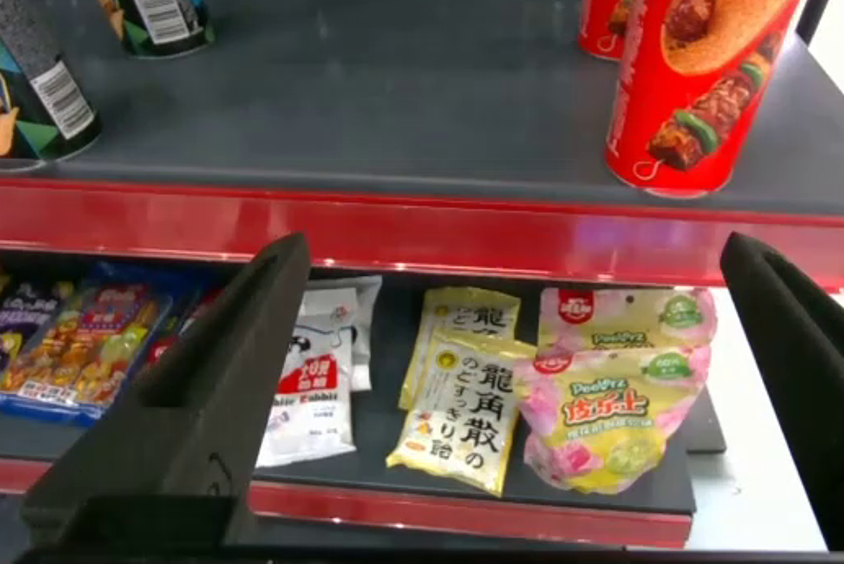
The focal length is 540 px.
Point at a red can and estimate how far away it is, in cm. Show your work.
Position in the image: (707, 22)
Edge pixels: (622, 64), (764, 91)
Apparent span = √((764 - 622)² + (91 - 64)²) = 145 px
True span ≈ 6.0 cm
Distance = focal length · true span / apparent span = 540 · 6.0 / 145 = 22.3 cm
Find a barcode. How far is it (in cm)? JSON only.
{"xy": [54, 84], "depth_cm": 27.8}
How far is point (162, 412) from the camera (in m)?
0.076
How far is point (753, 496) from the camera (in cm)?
111.3
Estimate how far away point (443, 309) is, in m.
0.743
